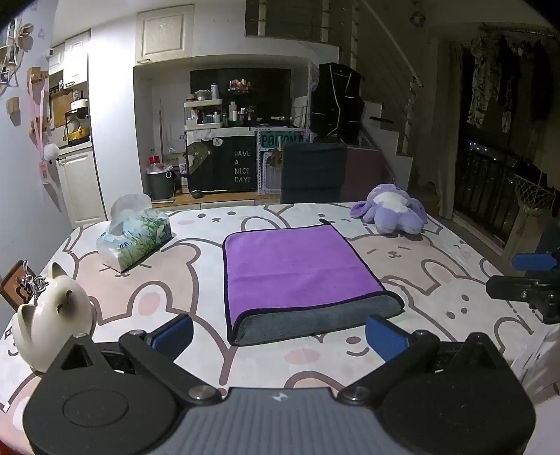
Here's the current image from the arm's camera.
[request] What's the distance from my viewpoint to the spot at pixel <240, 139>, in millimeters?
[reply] That's 2081 millimeters.
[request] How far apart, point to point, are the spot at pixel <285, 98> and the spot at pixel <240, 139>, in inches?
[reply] Approximately 27.5 inches.
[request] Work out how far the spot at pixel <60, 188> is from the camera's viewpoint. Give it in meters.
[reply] The spot at pixel <60, 188> sits about 0.901 meters away.
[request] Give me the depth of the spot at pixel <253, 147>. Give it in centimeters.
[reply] That's 213.2 centimeters.
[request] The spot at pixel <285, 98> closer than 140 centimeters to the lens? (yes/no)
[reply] No.
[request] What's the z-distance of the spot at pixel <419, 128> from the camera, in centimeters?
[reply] Its depth is about 252.8 centimeters.
